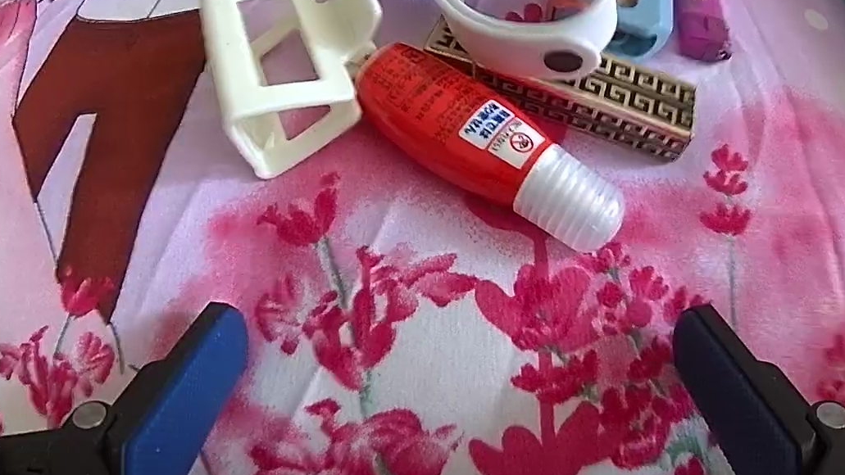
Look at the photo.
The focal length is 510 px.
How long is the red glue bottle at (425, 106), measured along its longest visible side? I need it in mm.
76 millimeters
